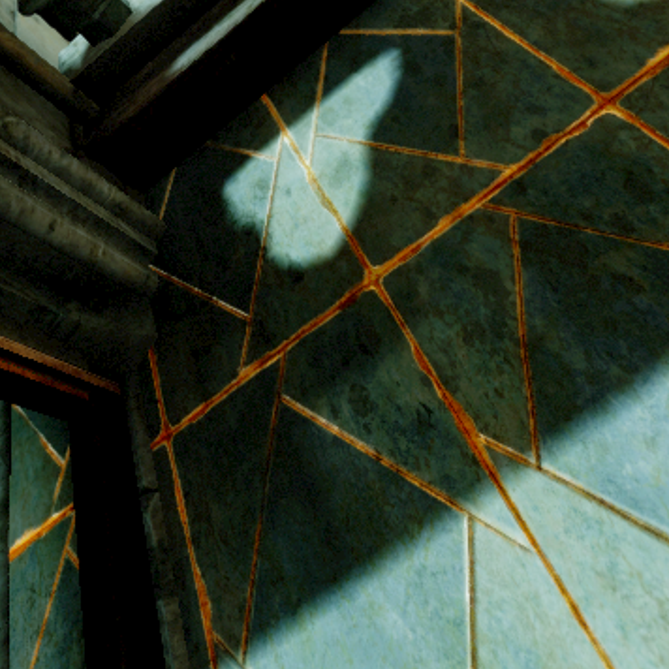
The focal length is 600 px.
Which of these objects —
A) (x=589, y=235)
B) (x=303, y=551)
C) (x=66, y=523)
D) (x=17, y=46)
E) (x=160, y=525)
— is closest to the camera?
(x=589, y=235)

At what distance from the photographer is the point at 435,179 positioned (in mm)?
1315

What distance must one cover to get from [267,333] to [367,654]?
25.8 inches

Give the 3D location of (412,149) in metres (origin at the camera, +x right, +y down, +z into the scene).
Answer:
(0.19, -0.45, 1.38)

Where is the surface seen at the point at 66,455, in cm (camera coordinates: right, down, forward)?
(-68, 29, 160)

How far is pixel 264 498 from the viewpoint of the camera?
1244mm

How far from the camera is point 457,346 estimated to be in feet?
3.74

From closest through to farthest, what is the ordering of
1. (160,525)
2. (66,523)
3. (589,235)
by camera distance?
1. (589,235)
2. (160,525)
3. (66,523)

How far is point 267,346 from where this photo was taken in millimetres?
1388

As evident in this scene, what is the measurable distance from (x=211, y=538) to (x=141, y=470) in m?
0.26

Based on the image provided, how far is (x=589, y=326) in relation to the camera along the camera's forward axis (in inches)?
40.3

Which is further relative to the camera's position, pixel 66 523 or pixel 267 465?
pixel 66 523

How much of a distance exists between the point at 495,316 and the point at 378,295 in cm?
26

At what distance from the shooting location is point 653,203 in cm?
104

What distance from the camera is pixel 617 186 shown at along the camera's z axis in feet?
3.55

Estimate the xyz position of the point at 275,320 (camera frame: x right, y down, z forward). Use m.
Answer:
(-0.14, -0.04, 1.41)

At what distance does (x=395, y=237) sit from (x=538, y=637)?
76 cm

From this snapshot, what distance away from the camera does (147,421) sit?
1499 mm

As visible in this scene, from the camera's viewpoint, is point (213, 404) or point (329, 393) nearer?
point (329, 393)

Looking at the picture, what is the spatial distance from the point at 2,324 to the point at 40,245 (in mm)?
218

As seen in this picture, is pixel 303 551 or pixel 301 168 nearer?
pixel 303 551

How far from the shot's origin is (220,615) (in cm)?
120

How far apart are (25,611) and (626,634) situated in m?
1.25
